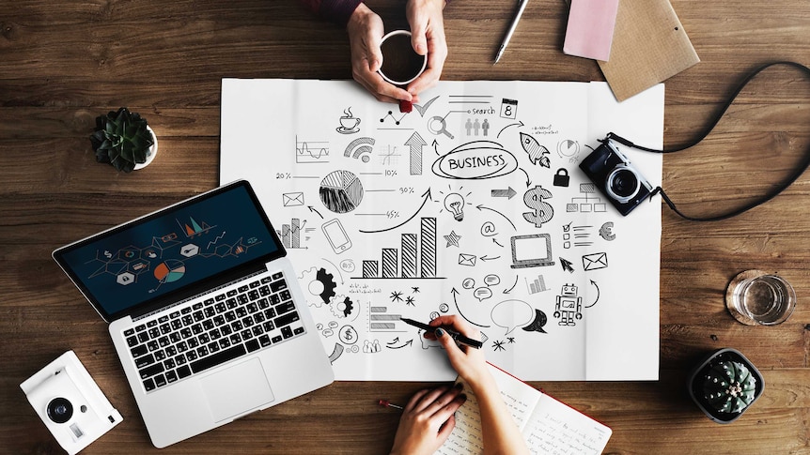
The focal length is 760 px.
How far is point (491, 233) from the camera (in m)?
1.249
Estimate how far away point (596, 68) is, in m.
1.252
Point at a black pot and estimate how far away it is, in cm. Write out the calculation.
Location: (705, 369)
Edge pixels: (697, 406), (745, 357)
Apparent span = sqrt((745 - 697)^2 + (406 - 357)^2) = 69 px
Actual span ≈ 10.9 cm
Depth = focal length * actual span / apparent span = 760 * 10.9 / 69 = 120.1 cm
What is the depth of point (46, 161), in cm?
125.8
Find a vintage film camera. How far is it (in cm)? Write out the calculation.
Location: (615, 177)
Edge pixels: (593, 151), (639, 203)
Apparent span = sqrt((639 - 593)^2 + (203 - 151)^2) = 69 px
Actual span ≈ 11.3 cm
Depth = focal length * actual span / apparent span = 760 * 11.3 / 69 = 124.5 cm
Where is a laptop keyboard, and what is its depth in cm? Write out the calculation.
Location: (213, 330)
Edge pixels: (134, 360), (292, 302)
Apparent span = sqrt((292 - 134)^2 + (360 - 302)^2) = 168 px
Actual span ≈ 27.2 cm
Depth = focal length * actual span / apparent span = 760 * 27.2 / 168 = 123.0 cm
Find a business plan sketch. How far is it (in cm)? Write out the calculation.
Location: (457, 221)
Edge pixels: (224, 150), (656, 281)
Apparent span = sqrt((656 - 224)^2 + (281 - 150)^2) = 451 px
Actual span ≈ 74.4 cm
Depth = focal length * actual span / apparent span = 760 * 74.4 / 451 = 125.4 cm
